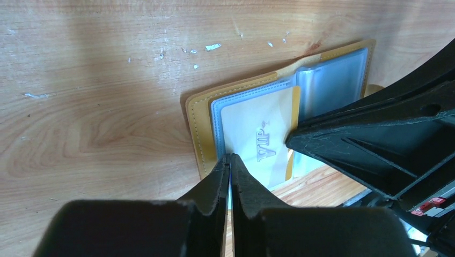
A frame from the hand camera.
Relative to the gripper, the pale credit card at [258, 131] is on the right.
The gripper's remaining advance to be level with the pale credit card at [258, 131] is 0.6 inches.
